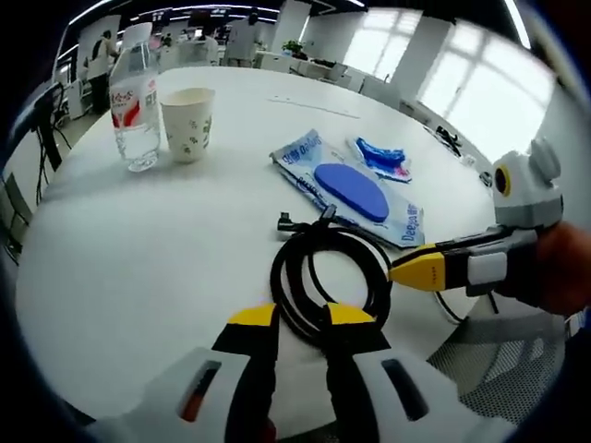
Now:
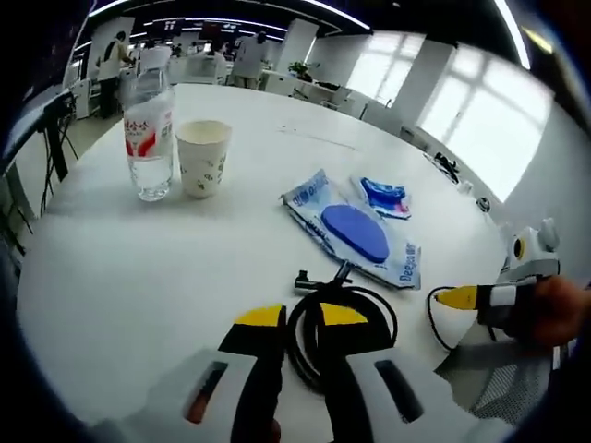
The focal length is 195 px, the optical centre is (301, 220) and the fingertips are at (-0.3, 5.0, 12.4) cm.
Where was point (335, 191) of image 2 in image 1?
[329, 151]
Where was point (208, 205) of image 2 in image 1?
[196, 168]
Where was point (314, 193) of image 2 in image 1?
[306, 152]
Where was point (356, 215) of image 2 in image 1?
[352, 174]
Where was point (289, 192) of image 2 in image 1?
[279, 151]
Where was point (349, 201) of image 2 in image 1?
[344, 161]
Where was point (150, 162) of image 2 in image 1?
[136, 131]
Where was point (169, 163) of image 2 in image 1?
[155, 131]
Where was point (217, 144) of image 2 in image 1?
[200, 105]
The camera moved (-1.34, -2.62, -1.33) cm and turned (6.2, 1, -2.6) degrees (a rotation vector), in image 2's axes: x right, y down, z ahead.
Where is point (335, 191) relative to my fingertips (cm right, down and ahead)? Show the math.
Same point in image 1: (329, 151)
Lens distortion: too large to triangulate
Depth by eye ≈ 31.4 cm
Right of the camera ≈ 5.7 cm
Down from the camera ≈ -4.7 cm
From the fingertips = (right, down, depth) - fingertips = (5.7, -4.7, 31.4) - (-0.3, 5.0, 12.4) = (6.0, -9.7, 19.0) cm
Between the fingers? no
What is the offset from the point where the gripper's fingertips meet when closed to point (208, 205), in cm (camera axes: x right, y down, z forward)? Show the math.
Same point in image 1: (196, 168)
Lens distortion: too large to triangulate
Depth by eye ≈ 22.0 cm
Right of the camera ≈ -11.4 cm
Down from the camera ≈ -1.8 cm
From the fingertips = (right, down, depth) - fingertips = (-11.4, -1.8, 22.0) - (-0.3, 5.0, 12.4) = (-11.1, -6.8, 9.6) cm
Between the fingers? no
